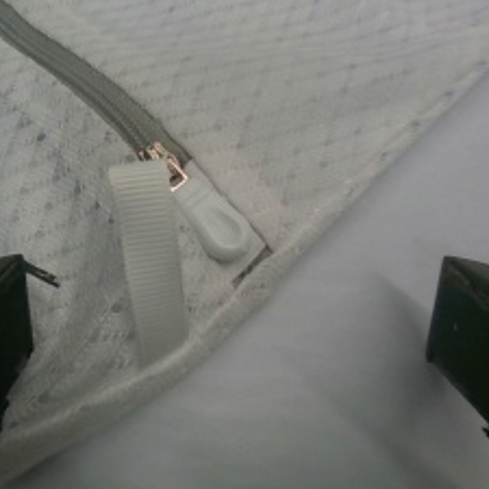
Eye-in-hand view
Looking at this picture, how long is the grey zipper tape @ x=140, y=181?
Around 42 mm
